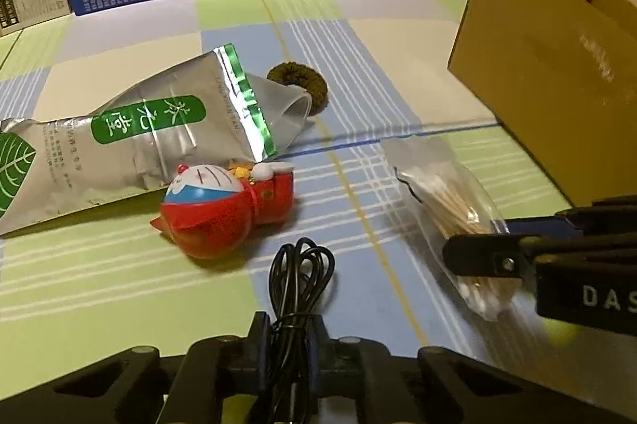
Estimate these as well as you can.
[request] With scissors working up from the picture's bottom, which of the foil pouch or the red toy do they reach first?
[reply] the red toy
[request] To reach the red toy from the image centre, should the gripper move away from or towards the image's right edge?
[reply] away from
